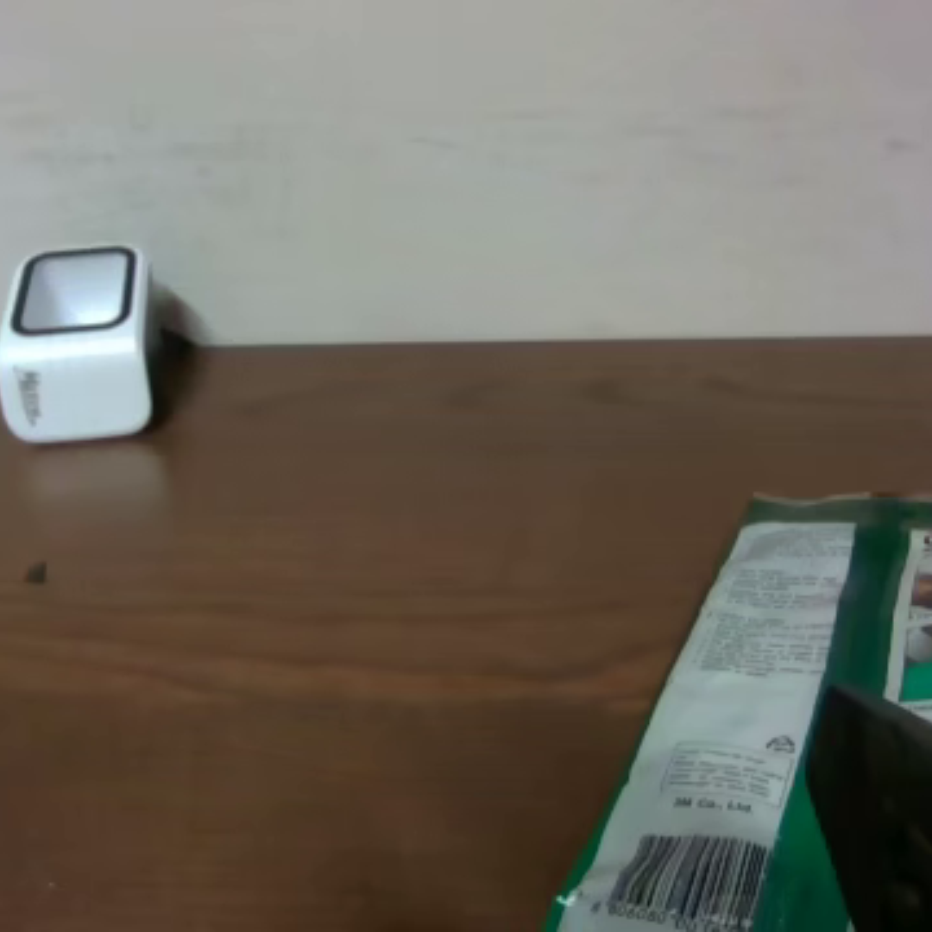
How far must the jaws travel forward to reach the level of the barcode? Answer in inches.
Approximately 3.3 inches
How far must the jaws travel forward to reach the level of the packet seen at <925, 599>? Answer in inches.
Approximately 6.9 inches
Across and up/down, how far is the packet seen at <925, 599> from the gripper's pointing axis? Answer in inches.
Right: 7.6 inches / down: 3.7 inches
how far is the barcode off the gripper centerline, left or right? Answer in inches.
Right: 3.2 inches
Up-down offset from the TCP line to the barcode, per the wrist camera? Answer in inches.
Down: 4.7 inches
